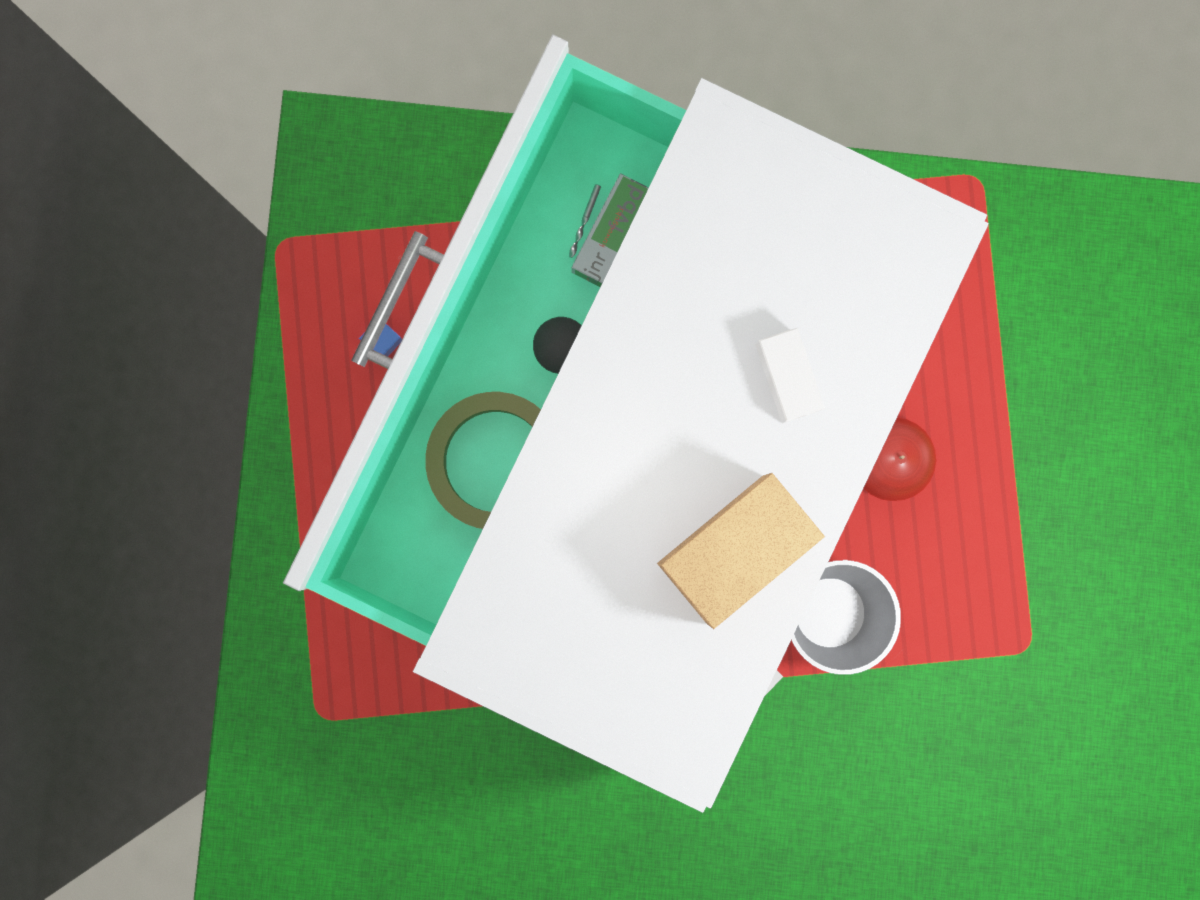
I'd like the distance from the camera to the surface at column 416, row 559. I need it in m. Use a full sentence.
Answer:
From the lens, the surface at column 416, row 559 is about 1.29 metres away.
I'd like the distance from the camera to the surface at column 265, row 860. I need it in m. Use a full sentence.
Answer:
From the lens, the surface at column 265, row 860 is about 1.42 metres away.
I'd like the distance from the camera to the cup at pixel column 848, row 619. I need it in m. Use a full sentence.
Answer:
From the lens, the cup at pixel column 848, row 619 is about 1.43 metres away.
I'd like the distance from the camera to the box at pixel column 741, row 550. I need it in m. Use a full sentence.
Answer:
From the lens, the box at pixel column 741, row 550 is about 1.10 metres away.
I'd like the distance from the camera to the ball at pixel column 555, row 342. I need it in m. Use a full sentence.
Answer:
From the lens, the ball at pixel column 555, row 342 is about 1.25 metres away.
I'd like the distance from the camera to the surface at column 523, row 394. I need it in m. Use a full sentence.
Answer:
From the lens, the surface at column 523, row 394 is about 1.30 metres away.
